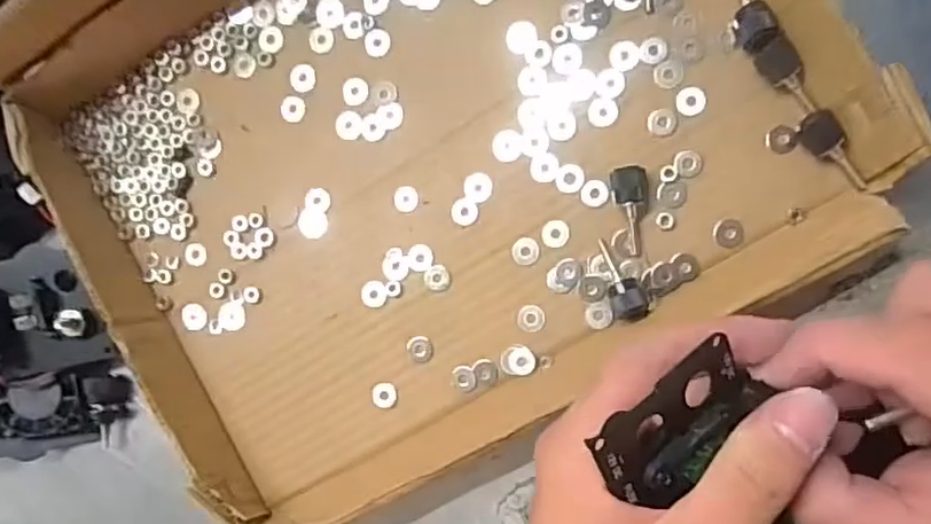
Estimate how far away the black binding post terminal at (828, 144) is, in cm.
27.8
